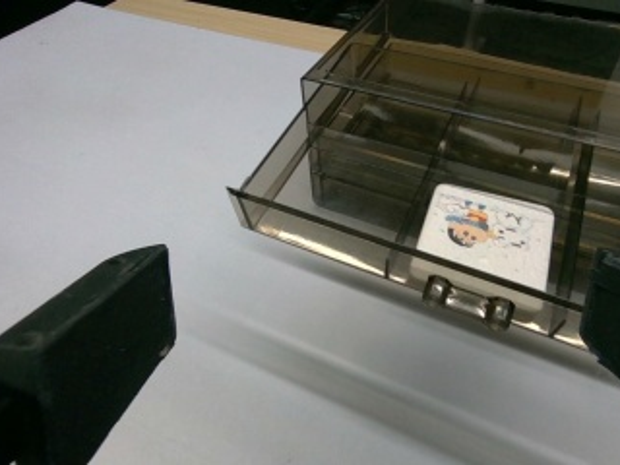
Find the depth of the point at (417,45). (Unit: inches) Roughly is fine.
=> about 12 in
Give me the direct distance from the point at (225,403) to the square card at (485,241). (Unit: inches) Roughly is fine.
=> about 6 in
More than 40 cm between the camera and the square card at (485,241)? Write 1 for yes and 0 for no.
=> 0
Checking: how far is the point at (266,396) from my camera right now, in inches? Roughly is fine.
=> about 9 in
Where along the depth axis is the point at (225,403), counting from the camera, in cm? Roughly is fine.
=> about 23 cm
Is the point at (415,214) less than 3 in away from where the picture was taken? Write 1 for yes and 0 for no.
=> 0
